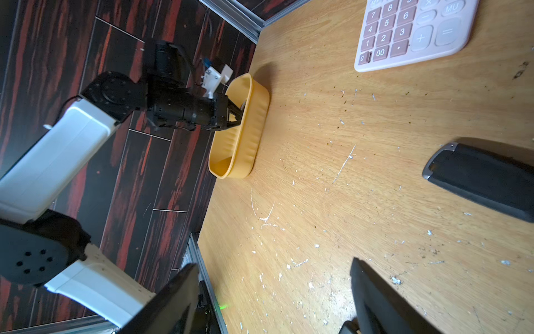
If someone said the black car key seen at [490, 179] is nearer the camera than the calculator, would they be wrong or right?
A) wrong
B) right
B)
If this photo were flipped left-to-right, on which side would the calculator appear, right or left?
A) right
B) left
B)
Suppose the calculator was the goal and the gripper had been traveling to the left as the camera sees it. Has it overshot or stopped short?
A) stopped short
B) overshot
B)
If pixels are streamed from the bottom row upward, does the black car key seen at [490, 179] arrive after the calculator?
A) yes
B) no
B)
